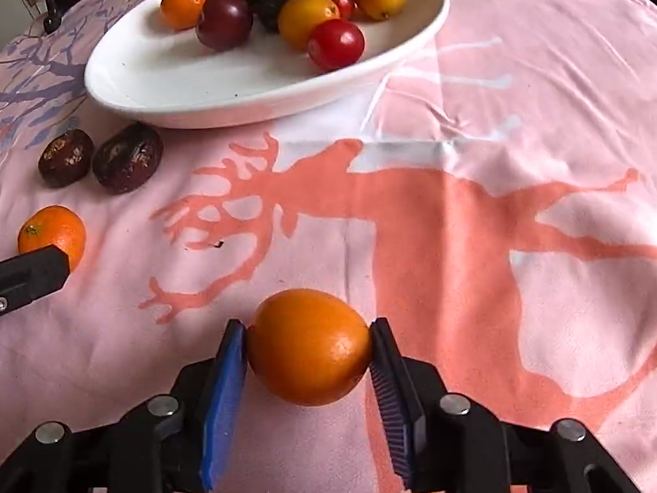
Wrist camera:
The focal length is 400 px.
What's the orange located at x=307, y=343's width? roughly 0.04 m
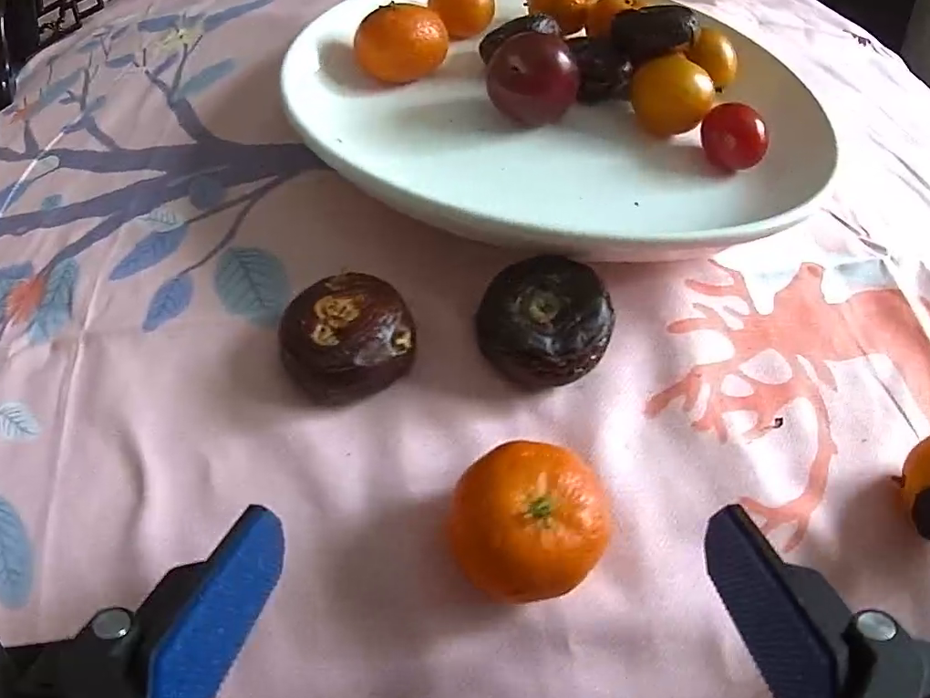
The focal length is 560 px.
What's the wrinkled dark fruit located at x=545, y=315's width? roughly 0.04 m
